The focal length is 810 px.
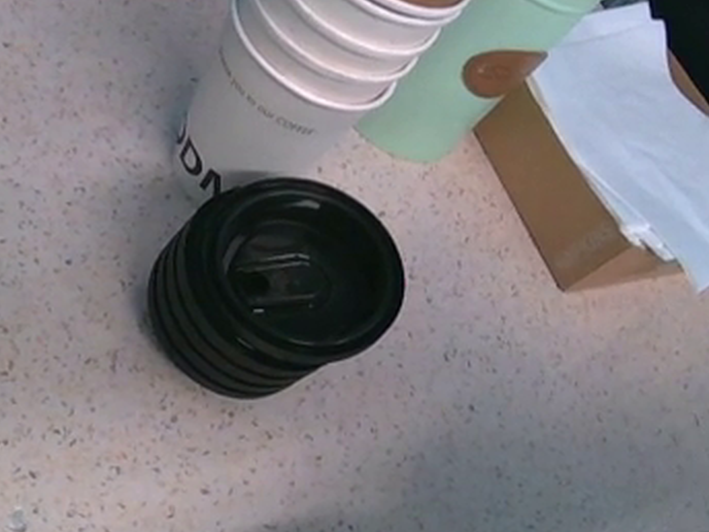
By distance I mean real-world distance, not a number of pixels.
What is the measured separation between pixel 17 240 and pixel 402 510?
22.7 cm

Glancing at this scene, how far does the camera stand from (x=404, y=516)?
0.397 m

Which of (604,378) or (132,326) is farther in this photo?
(604,378)

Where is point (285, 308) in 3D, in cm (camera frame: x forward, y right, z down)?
(35.2, -3.1, 1.9)

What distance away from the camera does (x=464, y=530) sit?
0.412 m

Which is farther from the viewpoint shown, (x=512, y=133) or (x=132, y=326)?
(x=512, y=133)

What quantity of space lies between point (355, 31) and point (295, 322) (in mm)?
121

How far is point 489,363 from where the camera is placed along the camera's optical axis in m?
0.485

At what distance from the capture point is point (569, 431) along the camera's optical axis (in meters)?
0.491

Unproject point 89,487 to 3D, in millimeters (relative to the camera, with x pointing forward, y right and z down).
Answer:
(319, -110, 92)

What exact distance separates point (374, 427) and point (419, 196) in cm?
17.5

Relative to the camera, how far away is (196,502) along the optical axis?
0.342 meters

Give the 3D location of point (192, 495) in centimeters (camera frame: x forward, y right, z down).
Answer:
(34.2, -7.1, 10.0)

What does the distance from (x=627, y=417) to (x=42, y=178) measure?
0.380 metres

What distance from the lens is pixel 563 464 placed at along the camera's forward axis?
47.4 cm

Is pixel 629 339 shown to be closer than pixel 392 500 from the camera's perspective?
No

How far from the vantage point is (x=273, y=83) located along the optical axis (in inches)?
13.65

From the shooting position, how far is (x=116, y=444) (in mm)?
335

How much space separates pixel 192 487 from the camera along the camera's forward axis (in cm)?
34.4

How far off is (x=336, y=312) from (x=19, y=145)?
0.595ft

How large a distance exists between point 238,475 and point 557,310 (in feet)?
0.882
